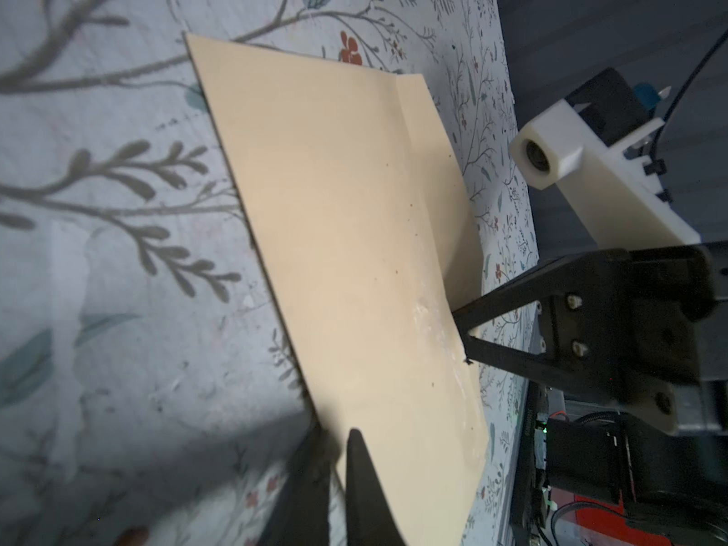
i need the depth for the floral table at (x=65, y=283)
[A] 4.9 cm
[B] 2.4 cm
A
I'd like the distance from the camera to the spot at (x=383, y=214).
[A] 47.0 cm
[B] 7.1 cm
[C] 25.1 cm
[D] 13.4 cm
D
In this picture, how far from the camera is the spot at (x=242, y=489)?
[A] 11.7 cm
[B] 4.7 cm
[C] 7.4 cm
C
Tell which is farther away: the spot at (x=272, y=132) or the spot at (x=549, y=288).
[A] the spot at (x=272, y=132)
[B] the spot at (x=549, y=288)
B
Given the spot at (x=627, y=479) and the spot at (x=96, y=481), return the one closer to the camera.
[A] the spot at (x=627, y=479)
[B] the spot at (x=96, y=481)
B
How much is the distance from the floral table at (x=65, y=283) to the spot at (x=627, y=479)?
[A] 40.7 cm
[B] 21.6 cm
A
